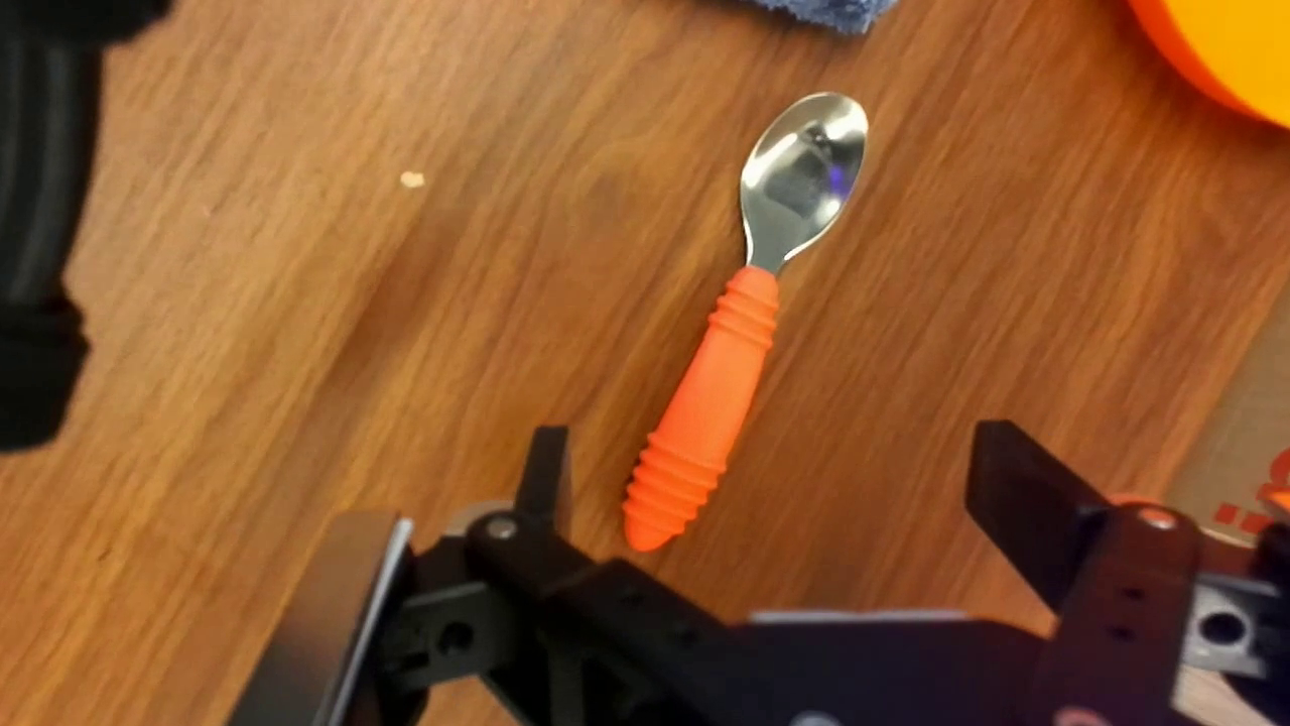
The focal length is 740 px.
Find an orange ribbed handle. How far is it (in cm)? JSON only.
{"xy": [691, 440], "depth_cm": 20.1}
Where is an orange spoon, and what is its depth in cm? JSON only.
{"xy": [799, 174], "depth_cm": 20.2}
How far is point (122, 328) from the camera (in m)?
0.173
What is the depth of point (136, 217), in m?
0.170
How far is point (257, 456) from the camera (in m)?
0.184
